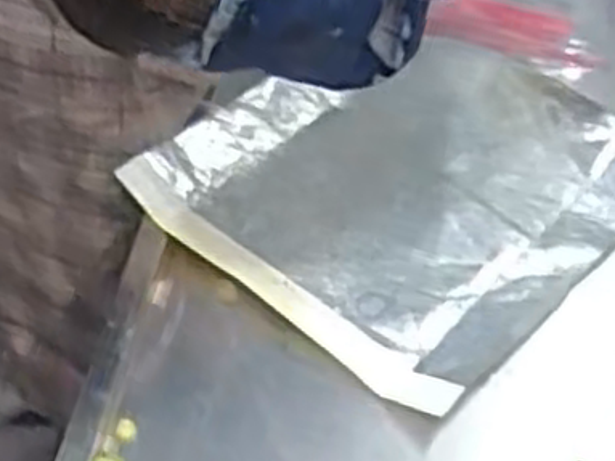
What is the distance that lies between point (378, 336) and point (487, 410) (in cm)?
8.1

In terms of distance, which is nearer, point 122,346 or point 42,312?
point 122,346

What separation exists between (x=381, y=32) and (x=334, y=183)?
7.57 inches

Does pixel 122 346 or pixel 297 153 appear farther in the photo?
pixel 297 153

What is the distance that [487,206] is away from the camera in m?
0.81

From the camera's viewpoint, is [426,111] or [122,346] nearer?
[122,346]

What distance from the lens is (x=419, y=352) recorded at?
71.0cm

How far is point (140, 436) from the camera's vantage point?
0.65 meters

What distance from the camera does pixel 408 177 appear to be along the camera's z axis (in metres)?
0.82

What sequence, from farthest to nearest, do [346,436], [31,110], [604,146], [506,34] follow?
[506,34], [604,146], [31,110], [346,436]

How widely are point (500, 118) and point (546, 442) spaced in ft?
0.89

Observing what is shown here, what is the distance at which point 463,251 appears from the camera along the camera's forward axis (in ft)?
2.55

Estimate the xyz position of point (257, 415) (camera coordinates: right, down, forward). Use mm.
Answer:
(-30, 110, 671)

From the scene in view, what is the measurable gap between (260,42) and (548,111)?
0.35 m

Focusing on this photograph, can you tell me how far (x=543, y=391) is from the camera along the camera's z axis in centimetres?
71.2

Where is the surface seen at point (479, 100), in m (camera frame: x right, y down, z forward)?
(0.129, -0.097, 0.876)

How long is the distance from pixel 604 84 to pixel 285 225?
364mm

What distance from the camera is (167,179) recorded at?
75.9 cm

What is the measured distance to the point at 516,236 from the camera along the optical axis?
0.79 meters

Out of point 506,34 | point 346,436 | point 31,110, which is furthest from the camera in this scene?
point 506,34

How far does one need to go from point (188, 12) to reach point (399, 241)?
0.29 metres

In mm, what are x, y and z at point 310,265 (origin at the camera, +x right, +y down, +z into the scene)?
(2, 23, 744)

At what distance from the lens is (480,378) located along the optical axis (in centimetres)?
70.0
